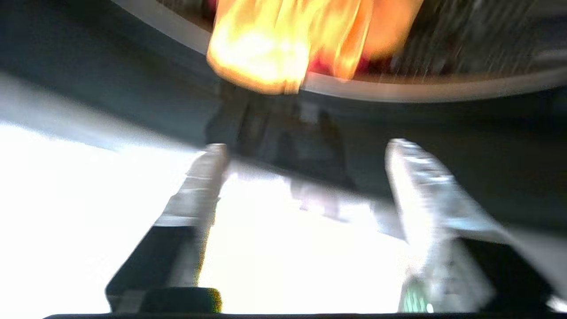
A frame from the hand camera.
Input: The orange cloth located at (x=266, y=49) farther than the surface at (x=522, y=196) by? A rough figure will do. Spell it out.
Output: seventy-four millimetres
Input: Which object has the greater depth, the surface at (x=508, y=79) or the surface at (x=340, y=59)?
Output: the surface at (x=340, y=59)
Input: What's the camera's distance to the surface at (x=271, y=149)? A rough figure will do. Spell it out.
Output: two hundred eighty-two millimetres
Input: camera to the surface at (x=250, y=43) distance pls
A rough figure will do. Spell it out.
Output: two hundred forty-seven millimetres
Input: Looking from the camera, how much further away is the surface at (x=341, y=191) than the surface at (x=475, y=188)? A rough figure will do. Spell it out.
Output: sixty-eight millimetres
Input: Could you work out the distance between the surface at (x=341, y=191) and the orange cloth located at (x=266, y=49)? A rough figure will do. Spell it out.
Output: one hundred forty-five millimetres
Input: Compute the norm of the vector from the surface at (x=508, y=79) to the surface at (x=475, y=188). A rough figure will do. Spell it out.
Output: eighty-five millimetres
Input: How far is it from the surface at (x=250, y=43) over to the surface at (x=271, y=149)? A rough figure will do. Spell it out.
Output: ninety-eight millimetres
